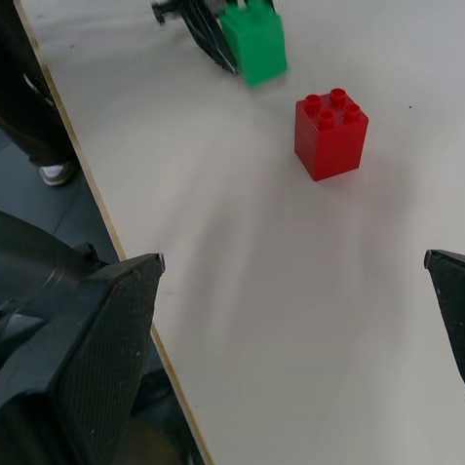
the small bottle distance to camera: small bottle not visible
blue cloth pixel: blue cloth not visible
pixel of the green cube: (256, 44)
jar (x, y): no jar in view
